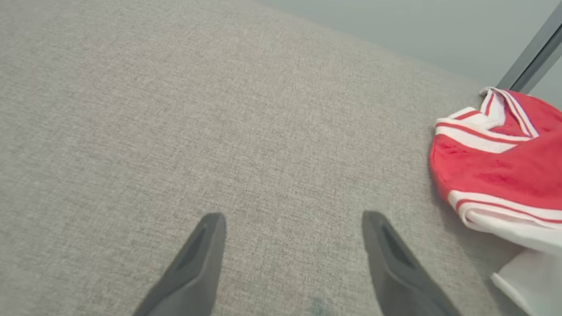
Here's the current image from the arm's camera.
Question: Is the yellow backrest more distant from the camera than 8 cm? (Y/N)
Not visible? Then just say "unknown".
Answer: unknown

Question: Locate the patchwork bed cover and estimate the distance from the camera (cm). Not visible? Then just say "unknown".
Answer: unknown

